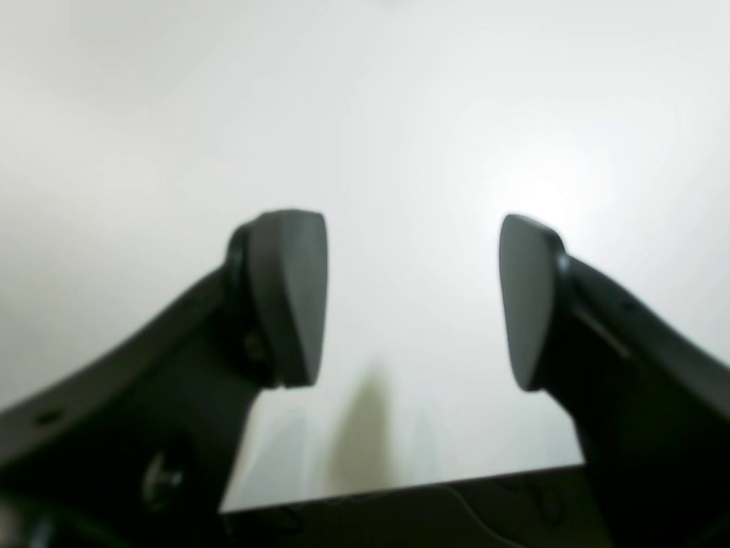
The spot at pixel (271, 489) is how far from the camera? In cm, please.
17.4

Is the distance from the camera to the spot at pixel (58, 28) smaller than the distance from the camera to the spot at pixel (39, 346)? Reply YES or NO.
NO

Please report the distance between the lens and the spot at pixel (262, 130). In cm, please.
21.3

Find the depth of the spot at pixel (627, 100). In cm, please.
20.7

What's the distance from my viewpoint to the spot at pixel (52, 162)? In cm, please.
21.5

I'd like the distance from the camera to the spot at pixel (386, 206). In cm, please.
20.0

